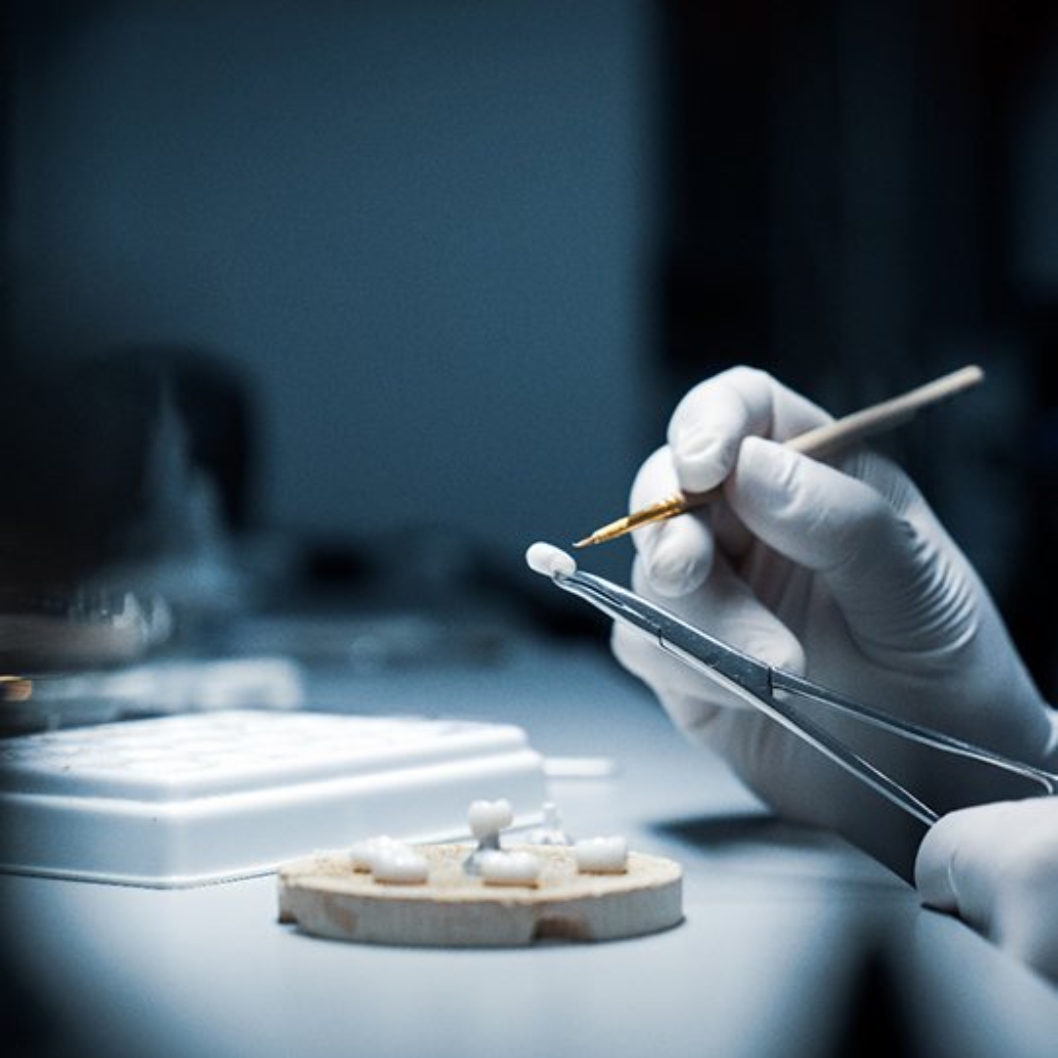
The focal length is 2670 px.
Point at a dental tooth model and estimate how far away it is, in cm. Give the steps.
Location: (485, 828)
Edge pixels: (470, 873), (501, 798)
Apparent size = √((501 - 470)² + (873 - 798)²) = 81 px
True size ≈ 1.6 cm
Distance = focal length × true size / apparent size = 2670 × 1.6 / 81 = 52.7 cm
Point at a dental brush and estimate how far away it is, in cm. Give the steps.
Location: (808, 448)
Edge pixels: (573, 546), (980, 370)
Apparent size = √((980 - 573)² + (546 - 370)²) = 443 px
True size ≈ 10.7 cm
Distance = focal length × true size / apparent size = 2670 × 10.7 / 443 = 64.5 cm
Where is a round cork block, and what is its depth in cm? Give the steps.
Location: (480, 900)
Edge pixels: (280, 900), (679, 900)
Apparent size = 679 - 280 = 399 px
True size ≈ 7.6 cm
Distance = focal length × true size / apparent size = 2670 × 7.6 / 399 = 50.9 cm
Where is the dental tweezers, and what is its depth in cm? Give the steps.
Location: (779, 685)
Edge pixels: (552, 575), (1057, 791)
Apparent size = √((1057 - 552)² + (791 - 575)²) = 549 px
True size ≈ 11.8 cm
Distance = focal length × true size / apparent size = 2670 × 11.8 / 549 = 57.4 cm
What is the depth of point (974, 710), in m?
0.684
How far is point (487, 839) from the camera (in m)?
0.532
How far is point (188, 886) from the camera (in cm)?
56.0
